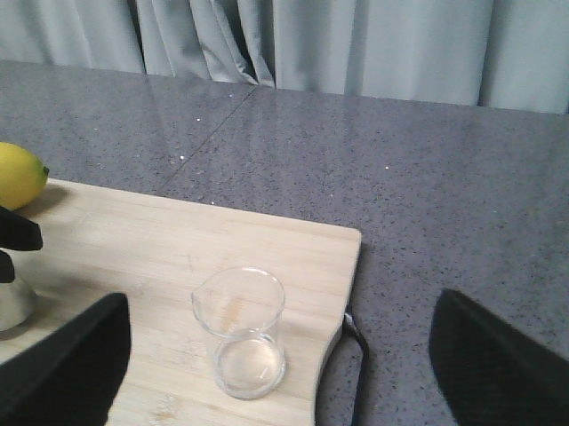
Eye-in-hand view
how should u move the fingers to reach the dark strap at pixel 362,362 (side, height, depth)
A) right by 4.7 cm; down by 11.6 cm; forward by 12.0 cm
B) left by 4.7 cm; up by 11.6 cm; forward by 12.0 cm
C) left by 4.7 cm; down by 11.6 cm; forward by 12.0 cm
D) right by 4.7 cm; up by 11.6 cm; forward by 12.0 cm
A)
